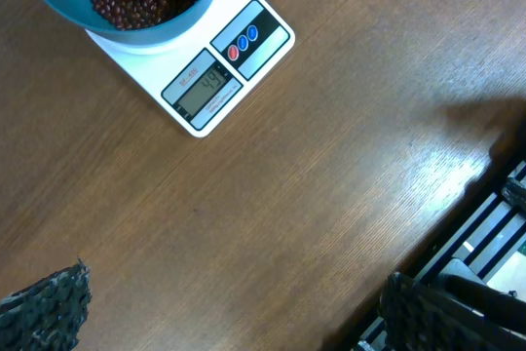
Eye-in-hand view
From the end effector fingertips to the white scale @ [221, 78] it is 26.9 centimeters.
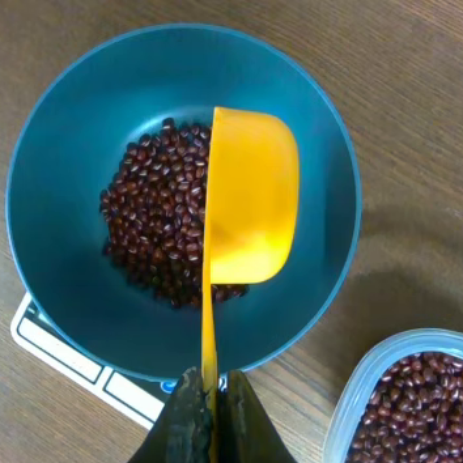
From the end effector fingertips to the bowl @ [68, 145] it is 18.0 centimeters.
